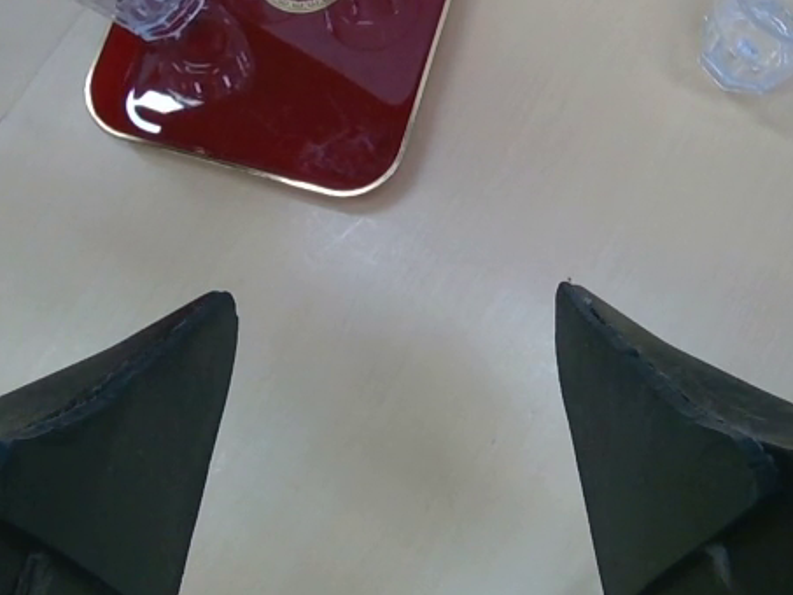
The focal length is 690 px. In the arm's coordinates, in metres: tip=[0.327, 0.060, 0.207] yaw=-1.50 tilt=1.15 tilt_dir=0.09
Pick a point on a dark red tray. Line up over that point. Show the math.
Dark red tray: at (315, 114)
Where the gripper would land: (434, 361)
Offset right in the image ~ -0.056 m
Offset up in the image ~ 0.122 m
Image right, in the arm's axes = (cos(yaw), sin(yaw)) = (cos(-1.50), sin(-1.50)) = (0.071, -0.997)
Image up, in the arm's axes = (-sin(yaw), cos(yaw)) = (0.997, 0.071)
Move = offset right * image right + offset up * image up = -0.056 * (0.071, -0.997) + 0.122 * (0.997, 0.071) = (0.118, 0.064) m
New position = tip + move = (0.327, 0.060) + (0.118, 0.064) = (0.445, 0.124) m
Distance to move = sqrt(0.118**2 + 0.064**2) = 0.134 m
Lined up before moving (within 0.02 m)? 0.134 >= 0.02, so no
